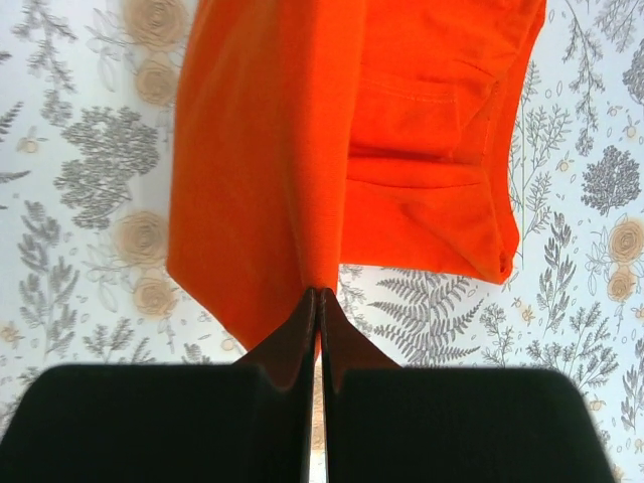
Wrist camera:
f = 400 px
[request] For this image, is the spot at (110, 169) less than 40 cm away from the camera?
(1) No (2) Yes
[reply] 2
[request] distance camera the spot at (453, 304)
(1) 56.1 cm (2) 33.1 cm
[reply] 2
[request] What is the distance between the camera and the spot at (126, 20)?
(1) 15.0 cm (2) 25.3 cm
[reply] 2
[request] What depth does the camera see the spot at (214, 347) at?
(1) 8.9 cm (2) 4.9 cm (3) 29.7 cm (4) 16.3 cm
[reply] 3
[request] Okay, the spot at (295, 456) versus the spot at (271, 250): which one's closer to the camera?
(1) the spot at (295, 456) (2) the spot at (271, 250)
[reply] 1
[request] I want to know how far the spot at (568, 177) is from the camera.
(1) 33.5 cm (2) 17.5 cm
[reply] 1
